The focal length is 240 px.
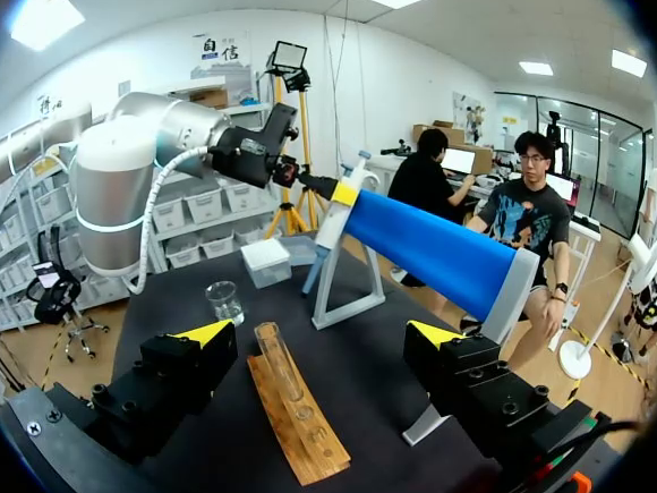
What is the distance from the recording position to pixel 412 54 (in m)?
2.475

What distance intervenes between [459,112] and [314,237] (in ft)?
13.608

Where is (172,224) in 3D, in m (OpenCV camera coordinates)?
(-1.218, -0.161, 1.584)

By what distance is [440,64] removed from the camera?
2.739 m

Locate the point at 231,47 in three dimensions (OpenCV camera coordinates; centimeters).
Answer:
(-92.7, -193.0, 156.9)

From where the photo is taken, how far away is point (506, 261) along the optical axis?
0.510ft

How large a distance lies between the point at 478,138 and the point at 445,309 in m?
4.117

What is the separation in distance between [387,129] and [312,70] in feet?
4.120

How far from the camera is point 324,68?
209.8 centimetres

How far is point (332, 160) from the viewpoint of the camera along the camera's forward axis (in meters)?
2.590

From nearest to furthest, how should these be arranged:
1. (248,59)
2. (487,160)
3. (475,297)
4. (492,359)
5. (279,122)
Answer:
1. (492,359)
2. (475,297)
3. (279,122)
4. (248,59)
5. (487,160)

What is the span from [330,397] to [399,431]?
0.120 metres

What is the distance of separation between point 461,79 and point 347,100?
2690 millimetres

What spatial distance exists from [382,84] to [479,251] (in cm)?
314.0

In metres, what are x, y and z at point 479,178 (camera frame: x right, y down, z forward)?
(1.136, -0.497, 1.479)

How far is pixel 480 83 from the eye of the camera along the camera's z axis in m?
3.335

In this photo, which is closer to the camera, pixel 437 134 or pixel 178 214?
pixel 437 134

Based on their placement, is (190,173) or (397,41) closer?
(190,173)

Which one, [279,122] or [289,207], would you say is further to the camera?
[289,207]

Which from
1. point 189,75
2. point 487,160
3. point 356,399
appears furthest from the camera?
point 487,160

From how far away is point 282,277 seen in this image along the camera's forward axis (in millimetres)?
603

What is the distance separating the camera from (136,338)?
39.4 cm

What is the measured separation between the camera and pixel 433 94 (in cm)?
291.6
